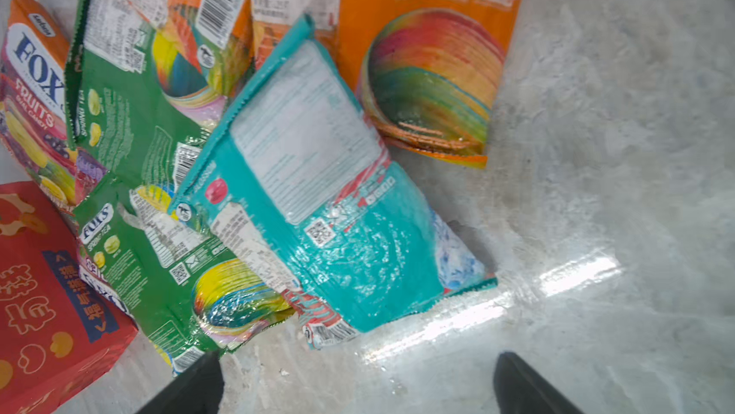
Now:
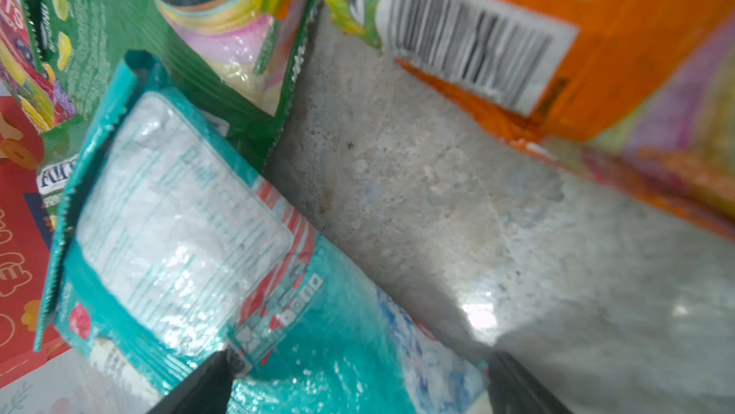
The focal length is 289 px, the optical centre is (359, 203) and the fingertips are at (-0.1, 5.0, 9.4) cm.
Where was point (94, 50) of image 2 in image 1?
[120, 129]
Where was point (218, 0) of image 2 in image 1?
[198, 91]
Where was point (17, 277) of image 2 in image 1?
[45, 315]
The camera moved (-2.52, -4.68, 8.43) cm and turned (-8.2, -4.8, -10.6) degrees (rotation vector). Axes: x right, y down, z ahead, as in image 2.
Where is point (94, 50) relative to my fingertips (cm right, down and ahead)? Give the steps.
Match in image 1: (120, 129)
Lens distortion: small
With the camera's turn undone = (120, 129) rotated by (8.2, 4.8, 10.6) degrees = (167, 48)
Disparity in x = 167 − 94 = 73 px
Pixels from centre = 167 − 359 = -192 px
Depth = (focal length × move right − pixels from centre × move ahead) / disparity = (289 × (-2.52) − (-192) × 8.43) / 73 = (-728.28 − (-1618.56)) / 73 = 890.28 / 73 = 12.2 cm
Right of the camera ≈ -11.2 cm
Down from the camera ≈ -6.1 cm
From the fingertips = (right, down, depth) − fingertips = (-11.2, -6.1, 12.2) − (-0.1, 5.0, 9.4) = (-11.1, -11.1, 2.8) cm
Between the fingers? no
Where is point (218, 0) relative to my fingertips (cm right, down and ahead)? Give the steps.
Match in image 1: (198, 91)
Lens distortion: small
With the camera's turn undone = (198, 91) rotated by (8.2, 4.8, 10.6) degrees = (245, 19)
Disparity in x = 245 − 218 = 27 px
Pixels from centre = 245 − 359 = -114 px
Depth = (focal length × move right − pixels from centre × move ahead) / disparity = (289 × (-2.52) − (-114) × 8.43) / 27 = (-728.28 − (-961.02)) / 27 = 232.74 / 27 = 8.6 cm
Right of the camera ≈ -4.2 cm
Down from the camera ≈ -5.7 cm
From the fingertips = (right, down, depth) − fingertips = (-4.2, -5.7, 8.6) − (-0.1, 5.0, 9.4) = (-4.1, -10.7, -0.8) cm
Between the fingers? no
